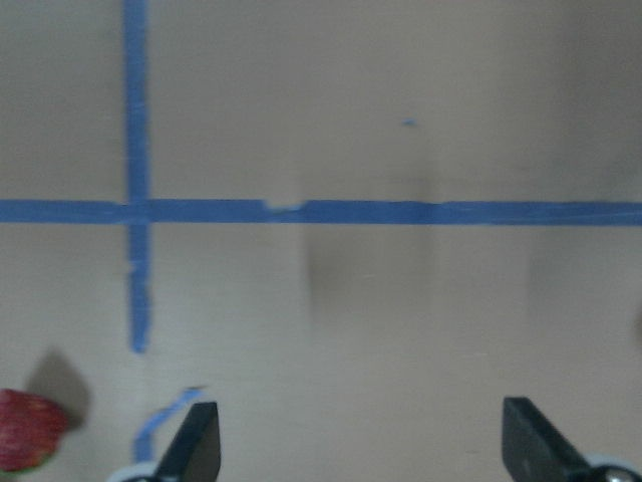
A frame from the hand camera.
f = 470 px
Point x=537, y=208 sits 0.19 m from the camera.
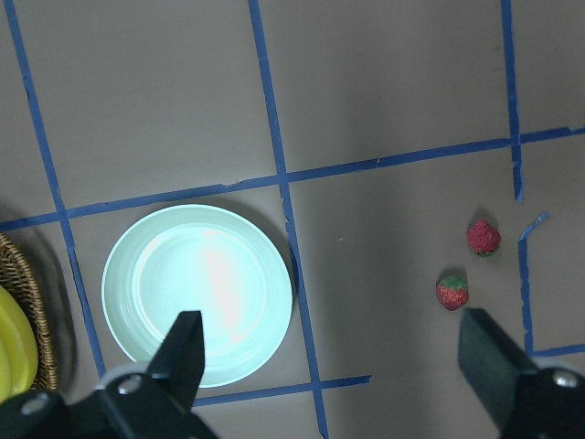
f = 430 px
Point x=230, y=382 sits 0.46 m from the camera.
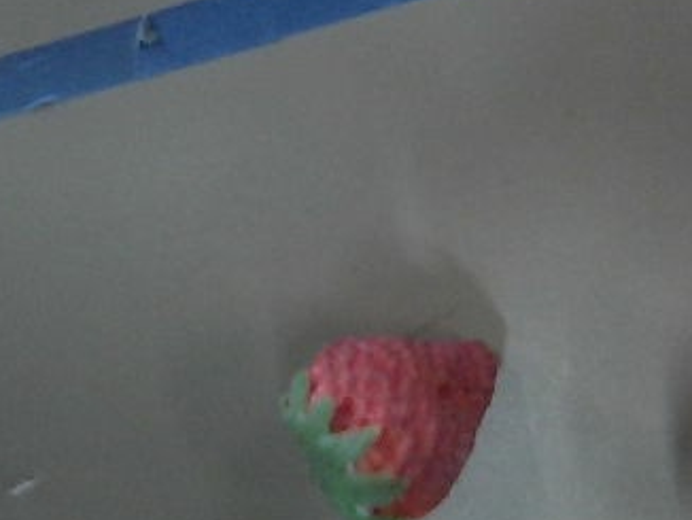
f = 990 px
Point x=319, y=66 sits 0.16 m from the camera.
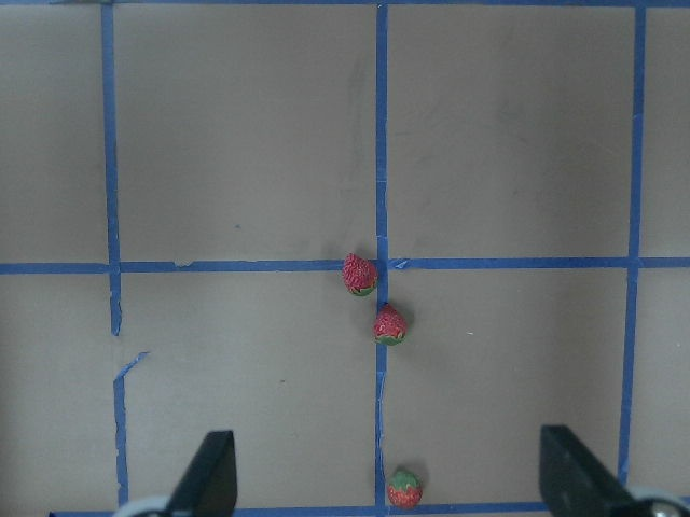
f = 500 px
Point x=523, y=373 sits 0.47 m from the camera.
